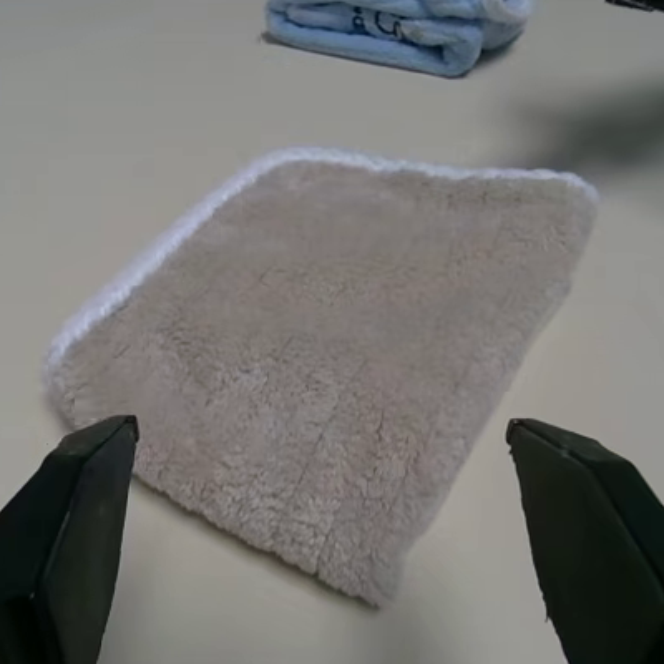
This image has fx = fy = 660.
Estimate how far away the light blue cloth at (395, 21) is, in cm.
42.4
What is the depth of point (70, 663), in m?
0.083
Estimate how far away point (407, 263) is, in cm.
26.6
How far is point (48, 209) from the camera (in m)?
0.322
